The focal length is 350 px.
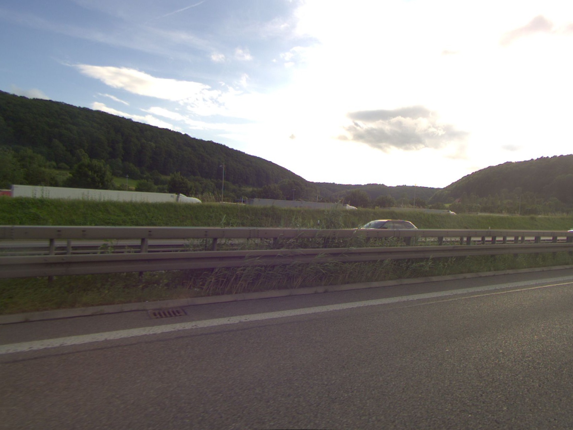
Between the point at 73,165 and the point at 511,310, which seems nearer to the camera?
the point at 511,310

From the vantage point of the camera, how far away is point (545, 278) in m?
9.22

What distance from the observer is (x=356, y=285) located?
760 cm

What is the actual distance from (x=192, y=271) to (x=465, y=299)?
5.25 metres

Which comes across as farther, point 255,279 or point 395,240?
point 395,240

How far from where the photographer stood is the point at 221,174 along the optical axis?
38.0m

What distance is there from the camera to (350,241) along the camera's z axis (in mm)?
8111

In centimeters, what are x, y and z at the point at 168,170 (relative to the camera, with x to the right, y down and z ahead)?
(-2402, -879, 7330)

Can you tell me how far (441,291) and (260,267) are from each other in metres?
3.81

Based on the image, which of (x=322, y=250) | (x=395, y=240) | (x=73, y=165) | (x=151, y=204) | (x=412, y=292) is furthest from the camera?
(x=73, y=165)

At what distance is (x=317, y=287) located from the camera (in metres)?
7.22

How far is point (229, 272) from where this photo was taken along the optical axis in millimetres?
7014

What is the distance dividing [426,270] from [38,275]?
27.3ft

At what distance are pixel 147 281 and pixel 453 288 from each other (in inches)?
248

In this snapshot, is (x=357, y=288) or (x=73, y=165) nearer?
(x=357, y=288)

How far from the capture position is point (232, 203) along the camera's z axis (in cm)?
3040

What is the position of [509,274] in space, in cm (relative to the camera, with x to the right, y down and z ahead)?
(622, 159, 959)

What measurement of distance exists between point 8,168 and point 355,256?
5946cm

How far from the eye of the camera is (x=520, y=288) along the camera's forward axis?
25.1ft

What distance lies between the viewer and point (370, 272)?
8.34 meters

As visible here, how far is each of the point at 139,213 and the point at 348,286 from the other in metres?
21.9

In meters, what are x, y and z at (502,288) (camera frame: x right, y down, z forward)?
(4.81, 1.57, 7.67)

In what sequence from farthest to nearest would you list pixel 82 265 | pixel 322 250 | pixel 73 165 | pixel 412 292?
pixel 73 165
pixel 322 250
pixel 412 292
pixel 82 265
